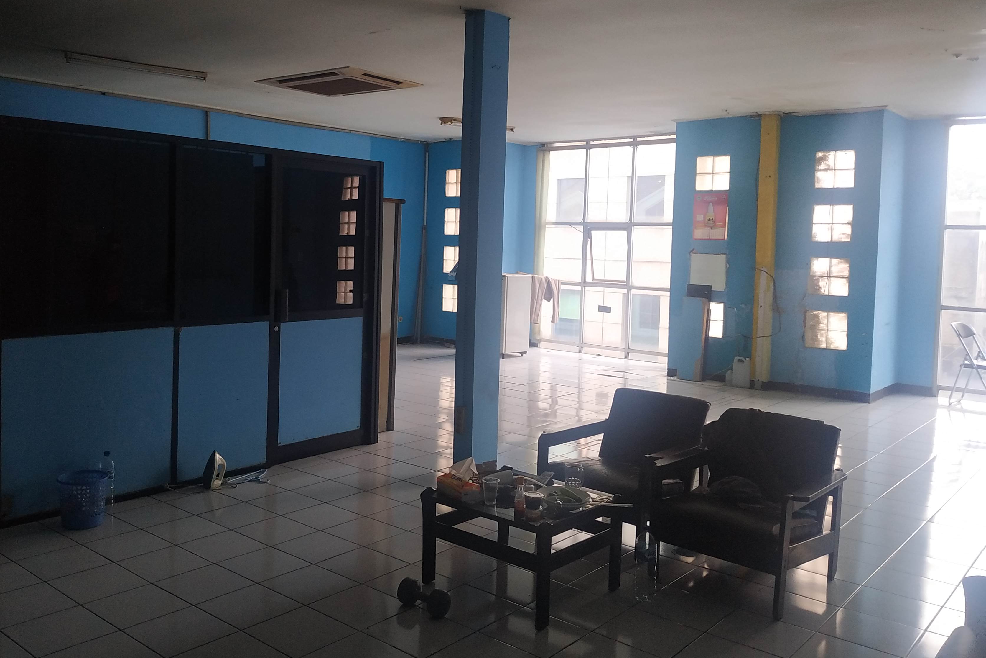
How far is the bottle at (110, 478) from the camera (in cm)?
441.3
